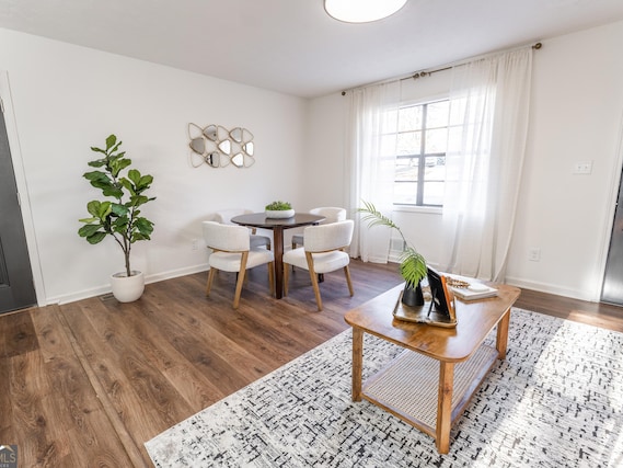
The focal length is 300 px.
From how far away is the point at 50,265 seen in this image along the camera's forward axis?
2.81 m

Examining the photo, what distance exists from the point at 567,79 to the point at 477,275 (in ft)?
6.76

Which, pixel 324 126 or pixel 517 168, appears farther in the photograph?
pixel 324 126

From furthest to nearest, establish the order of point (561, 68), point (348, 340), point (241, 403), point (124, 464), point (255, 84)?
point (255, 84), point (561, 68), point (348, 340), point (241, 403), point (124, 464)

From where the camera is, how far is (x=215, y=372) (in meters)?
1.89

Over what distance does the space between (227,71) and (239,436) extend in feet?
12.1

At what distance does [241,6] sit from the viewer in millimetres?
2197

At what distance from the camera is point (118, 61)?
303 cm

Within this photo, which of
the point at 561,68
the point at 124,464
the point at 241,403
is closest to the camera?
the point at 124,464

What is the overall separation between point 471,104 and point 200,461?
3.88 metres

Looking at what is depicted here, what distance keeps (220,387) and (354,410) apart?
769 millimetres

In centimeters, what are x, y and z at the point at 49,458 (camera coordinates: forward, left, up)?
(127, 114, -97)

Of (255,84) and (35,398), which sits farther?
(255,84)

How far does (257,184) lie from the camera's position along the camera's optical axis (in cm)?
450

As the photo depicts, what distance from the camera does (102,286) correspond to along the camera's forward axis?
314 centimetres

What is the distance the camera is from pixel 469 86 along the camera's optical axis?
3387 millimetres

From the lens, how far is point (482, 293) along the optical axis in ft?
6.01

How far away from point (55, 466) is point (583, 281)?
4.12 m

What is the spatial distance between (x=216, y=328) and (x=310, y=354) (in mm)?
843

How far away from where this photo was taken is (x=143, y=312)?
8.87ft

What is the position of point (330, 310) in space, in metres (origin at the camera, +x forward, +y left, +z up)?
(2.78, -0.16, -0.70)

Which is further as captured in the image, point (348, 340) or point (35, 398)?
point (348, 340)

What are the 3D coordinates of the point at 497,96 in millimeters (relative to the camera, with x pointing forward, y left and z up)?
(3231, -1909, 1410)
